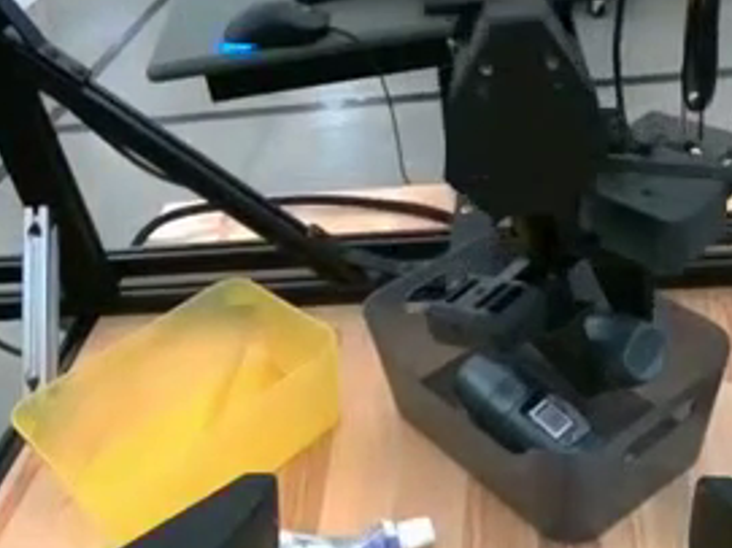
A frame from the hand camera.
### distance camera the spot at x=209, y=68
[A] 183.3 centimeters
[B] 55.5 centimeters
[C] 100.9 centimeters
C

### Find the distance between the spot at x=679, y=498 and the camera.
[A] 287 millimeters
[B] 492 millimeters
B

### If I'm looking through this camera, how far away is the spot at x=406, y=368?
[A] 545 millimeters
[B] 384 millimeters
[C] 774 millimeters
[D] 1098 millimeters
A

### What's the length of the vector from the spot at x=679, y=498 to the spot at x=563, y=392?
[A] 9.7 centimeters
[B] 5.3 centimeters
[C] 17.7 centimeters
A

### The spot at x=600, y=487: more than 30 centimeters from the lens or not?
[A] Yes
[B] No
A

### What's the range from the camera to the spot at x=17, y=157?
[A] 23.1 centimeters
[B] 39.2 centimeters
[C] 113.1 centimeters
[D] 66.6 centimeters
D

